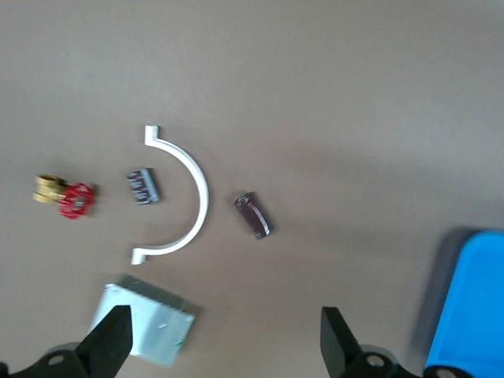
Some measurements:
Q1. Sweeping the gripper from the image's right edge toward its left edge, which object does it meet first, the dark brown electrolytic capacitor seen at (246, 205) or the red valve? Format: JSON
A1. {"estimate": "the dark brown electrolytic capacitor"}

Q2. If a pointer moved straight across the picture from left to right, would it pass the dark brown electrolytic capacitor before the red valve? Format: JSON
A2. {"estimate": "no"}

